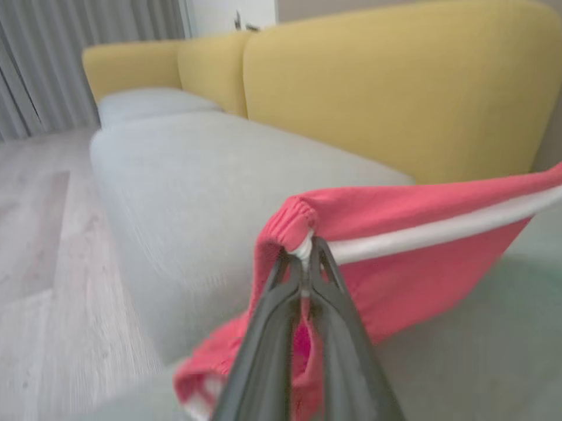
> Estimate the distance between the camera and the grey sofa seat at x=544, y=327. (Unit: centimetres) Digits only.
21.0
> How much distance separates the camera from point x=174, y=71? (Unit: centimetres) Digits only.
225.6
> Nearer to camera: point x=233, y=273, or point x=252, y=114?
point x=233, y=273
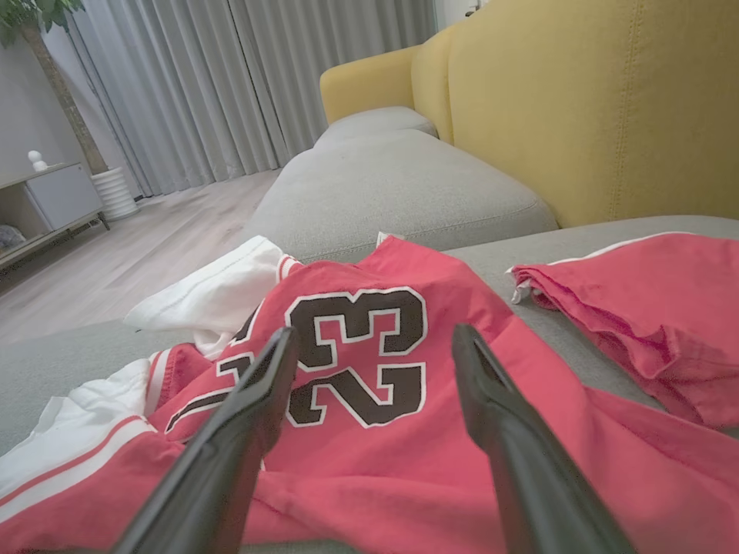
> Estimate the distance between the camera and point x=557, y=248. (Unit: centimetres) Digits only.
36.6
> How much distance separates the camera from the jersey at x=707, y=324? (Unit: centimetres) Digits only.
17.6
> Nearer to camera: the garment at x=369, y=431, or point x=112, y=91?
garment at x=369, y=431
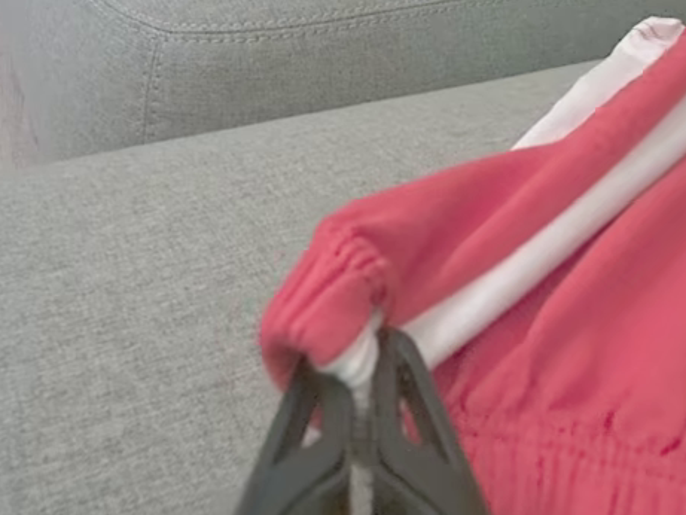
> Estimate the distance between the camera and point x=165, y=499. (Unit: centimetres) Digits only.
13.3
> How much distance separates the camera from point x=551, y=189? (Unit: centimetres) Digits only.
15.2
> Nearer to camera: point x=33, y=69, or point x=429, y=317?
point x=429, y=317
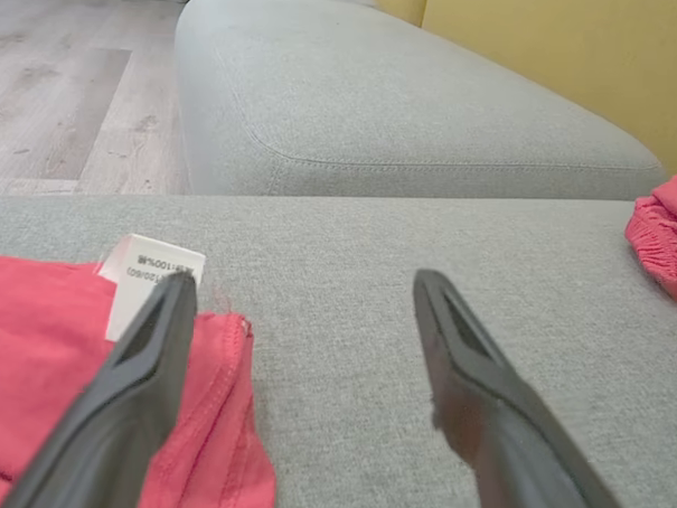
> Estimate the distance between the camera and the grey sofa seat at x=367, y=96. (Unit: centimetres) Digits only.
65.1
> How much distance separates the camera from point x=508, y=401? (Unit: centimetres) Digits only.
7.8
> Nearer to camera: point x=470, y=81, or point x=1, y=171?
point x=470, y=81
